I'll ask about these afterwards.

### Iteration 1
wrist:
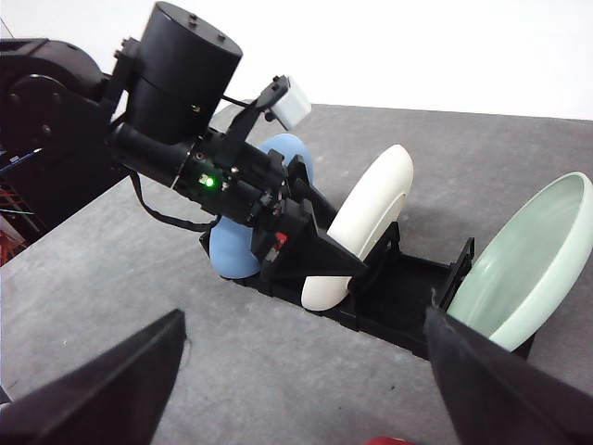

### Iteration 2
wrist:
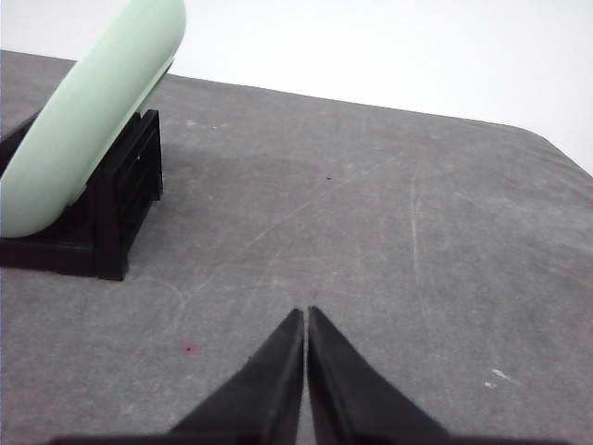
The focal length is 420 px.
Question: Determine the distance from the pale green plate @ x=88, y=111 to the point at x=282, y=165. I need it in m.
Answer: Estimated: 0.277 m.

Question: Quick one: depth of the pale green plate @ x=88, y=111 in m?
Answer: 0.202 m, roughly.

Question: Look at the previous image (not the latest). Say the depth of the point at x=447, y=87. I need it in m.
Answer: Close to 0.756 m.

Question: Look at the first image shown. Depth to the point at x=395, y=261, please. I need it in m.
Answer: 0.521 m.

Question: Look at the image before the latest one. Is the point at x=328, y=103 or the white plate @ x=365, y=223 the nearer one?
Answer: Pretty sure it's the white plate @ x=365, y=223.

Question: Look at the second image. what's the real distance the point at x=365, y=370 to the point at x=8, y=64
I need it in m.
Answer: About 0.721 m, straight-line.

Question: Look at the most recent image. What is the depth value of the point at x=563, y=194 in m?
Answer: Its depth is about 0.518 m.

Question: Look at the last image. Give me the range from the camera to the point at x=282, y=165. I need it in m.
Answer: Roughly 0.467 m from the viewpoint.

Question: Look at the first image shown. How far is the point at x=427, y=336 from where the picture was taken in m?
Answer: That's 0.122 m.

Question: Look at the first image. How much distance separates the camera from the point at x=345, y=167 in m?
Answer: Its depth is about 0.738 m.

